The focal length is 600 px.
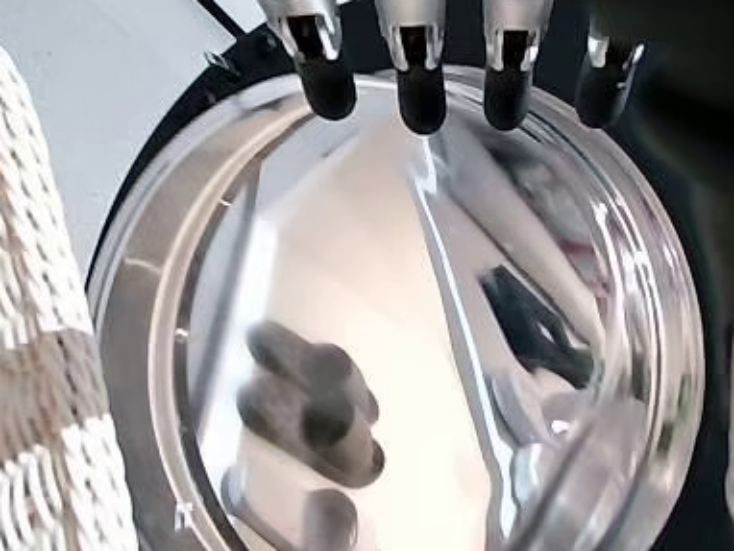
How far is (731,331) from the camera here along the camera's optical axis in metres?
0.067

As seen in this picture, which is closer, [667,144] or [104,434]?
[667,144]

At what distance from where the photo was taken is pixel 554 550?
24.9cm

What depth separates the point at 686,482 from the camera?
0.802 feet

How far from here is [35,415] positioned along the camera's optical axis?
8.68 inches

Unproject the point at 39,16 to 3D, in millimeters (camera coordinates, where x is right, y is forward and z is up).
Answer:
(-518, 1040, 415)

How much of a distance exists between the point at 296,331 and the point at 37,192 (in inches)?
5.05

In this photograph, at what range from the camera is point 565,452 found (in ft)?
0.839

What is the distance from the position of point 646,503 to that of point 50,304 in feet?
0.808

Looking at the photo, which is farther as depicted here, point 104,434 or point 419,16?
point 104,434

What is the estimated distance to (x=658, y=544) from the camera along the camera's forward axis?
244 millimetres

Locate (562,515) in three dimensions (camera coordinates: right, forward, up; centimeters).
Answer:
(8.4, 25.0, -10.4)

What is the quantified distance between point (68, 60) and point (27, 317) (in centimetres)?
94.2

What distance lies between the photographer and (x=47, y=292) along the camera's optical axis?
0.232 metres

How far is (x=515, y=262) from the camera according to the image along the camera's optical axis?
266 millimetres
